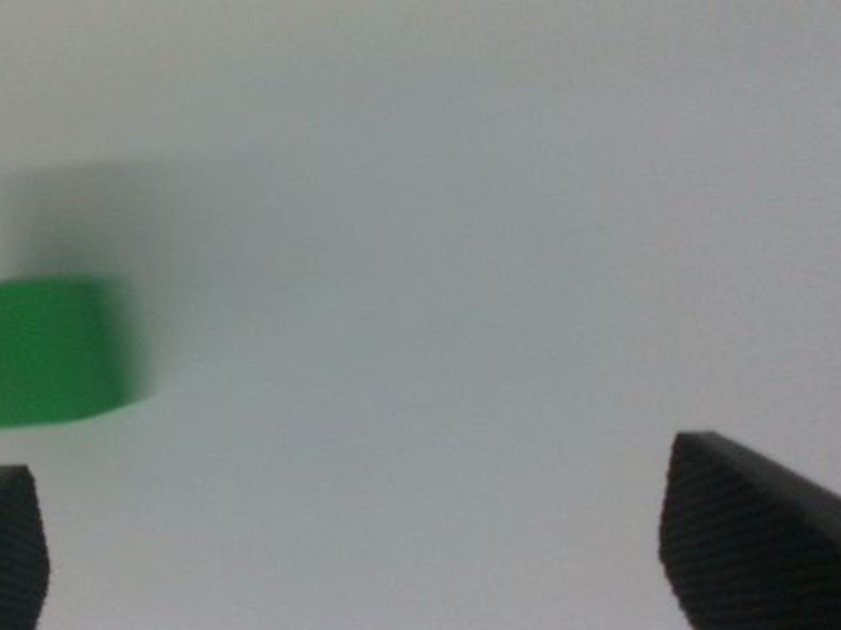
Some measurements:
Query: What is the fingertip distance to the green cube?
Result: 0.17 meters
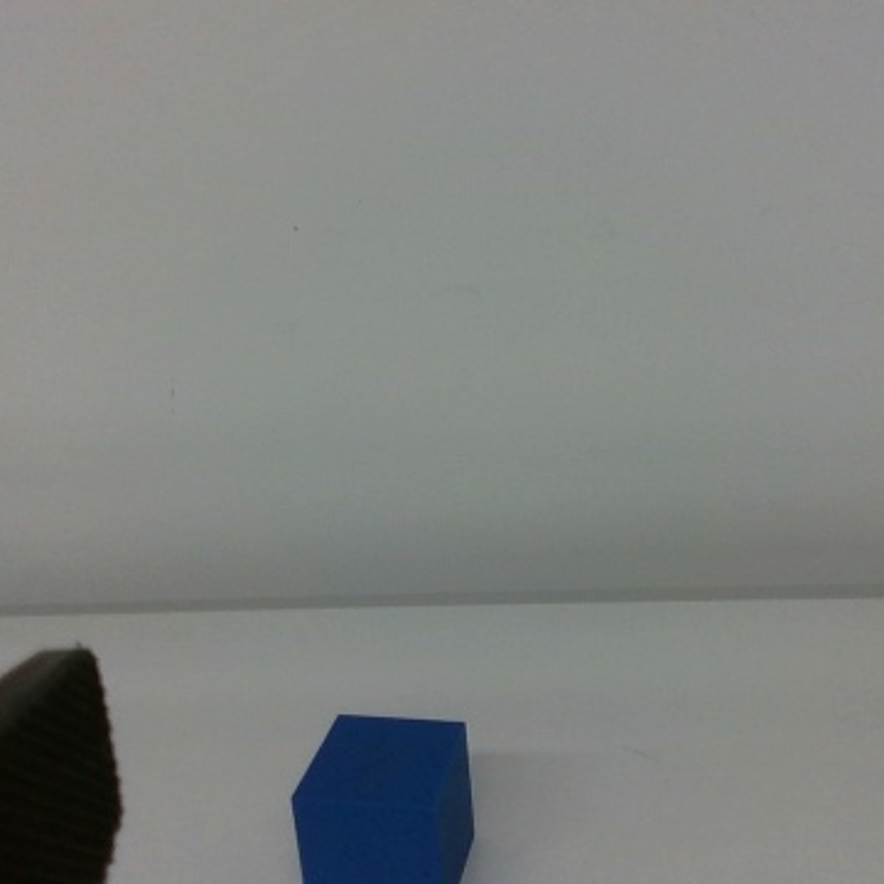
Query: What is the fingertip distance to the blue cube?
Result: 0.27 meters
